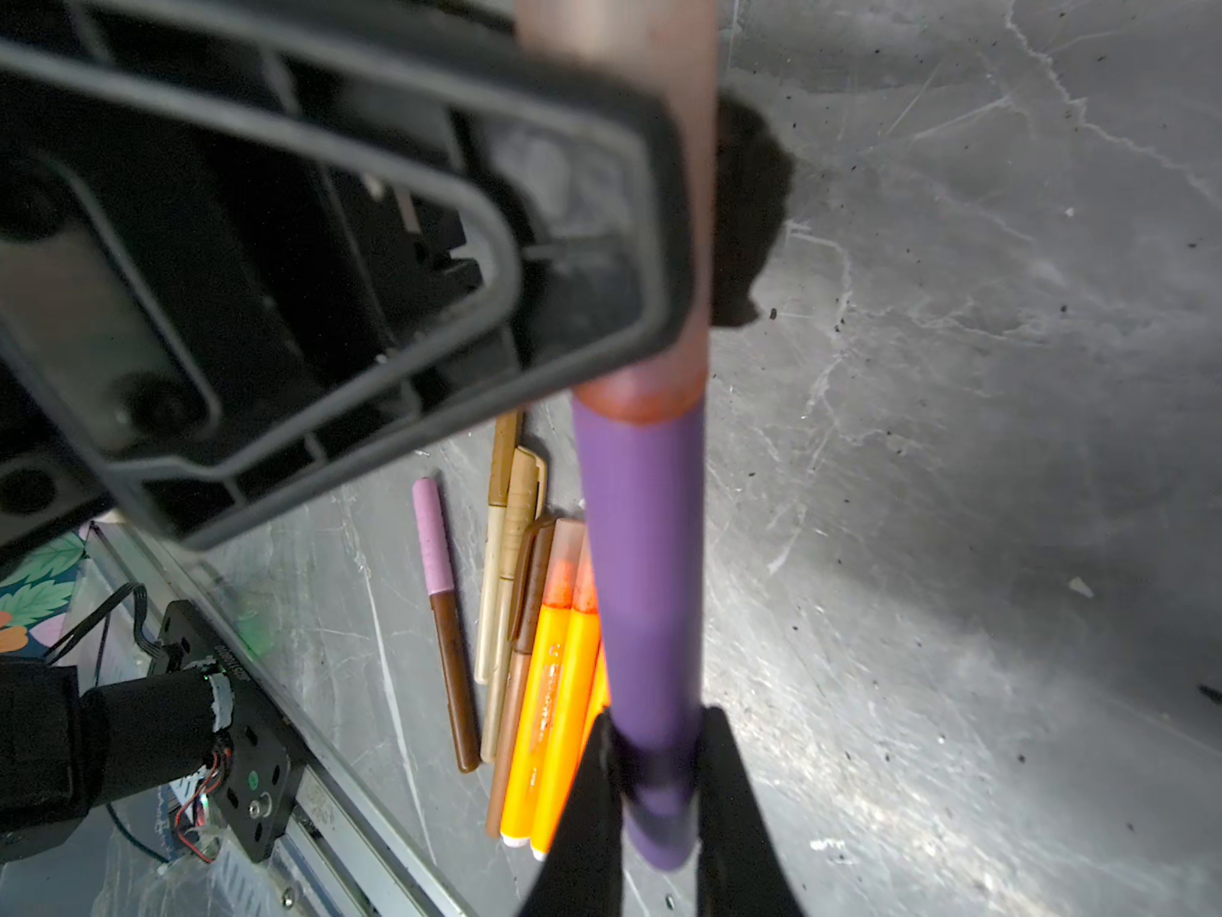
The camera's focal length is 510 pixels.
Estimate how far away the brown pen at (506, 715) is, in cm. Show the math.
Actual span: about 13.6 cm
Edge pixels: (487, 830), (541, 516)
Span in the image = sqrt((541 - 487)^2 + (830 - 516)^2) = 319 px
Distance from the camera = focal length * actual span / span in the image = 510 * 13.6 / 319 = 21.7 cm
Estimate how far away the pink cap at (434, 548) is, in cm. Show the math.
Actual span: about 5.7 cm
Edge pixels: (423, 478), (441, 592)
Span in the image = sqrt((441 - 423)^2 + (592 - 478)^2) = 115 px
Distance from the camera = focal length * actual span / span in the image = 510 * 5.7 / 115 = 25.3 cm
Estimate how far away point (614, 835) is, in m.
0.070
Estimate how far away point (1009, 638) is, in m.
0.158
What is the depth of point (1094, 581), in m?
0.150
